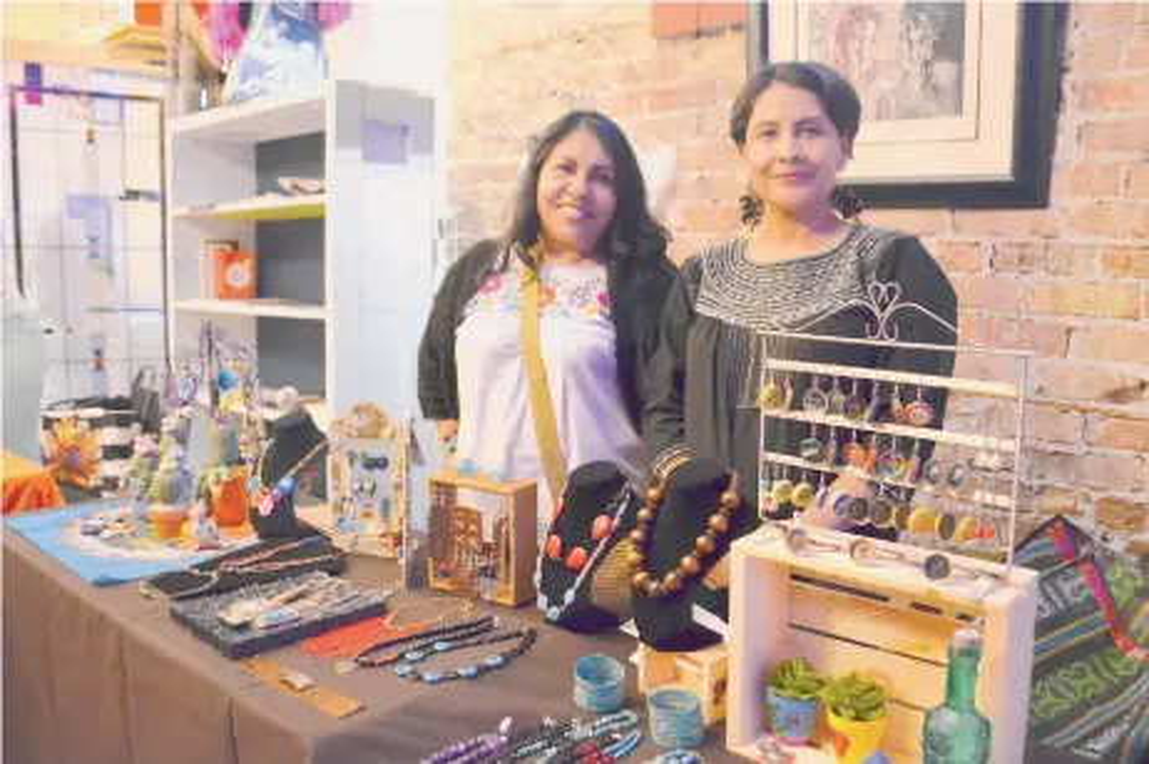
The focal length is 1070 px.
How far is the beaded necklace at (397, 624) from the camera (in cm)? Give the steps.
Opposite edges: (305, 653), (464, 600)
True size ≈ 22.9 cm
Apparent size = √((464 − 305)² + (653 − 600)²) = 168 px
Depth = focal length × true size ÷ apparent size = 1070 × 22.9 ÷ 168 = 145.9 cm
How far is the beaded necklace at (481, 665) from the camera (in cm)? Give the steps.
Opposite edges: (396, 674), (537, 634)
True size ≈ 18.7 cm
Apparent size = √((537 − 396)² + (674 − 634)²) = 147 px
Depth = focal length × true size ÷ apparent size = 1070 × 18.7 ÷ 147 = 136.1 cm
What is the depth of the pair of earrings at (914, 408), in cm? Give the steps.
Opposite edges: (890, 410), (934, 410)
True size ≈ 4.8 cm
Apparent size = 934 − 890 = 44 px
Depth = focal length × true size ÷ apparent size = 1070 × 4.8 ÷ 44 = 116.7 cm
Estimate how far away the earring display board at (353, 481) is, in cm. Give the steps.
Opposite edges: (361, 402), (361, 554)
True size ≈ 26.4 cm
Apparent size = 554 − 402 = 152 px
Depth = focal length × true size ÷ apparent size = 1070 × 26.4 ÷ 152 = 185.8 cm
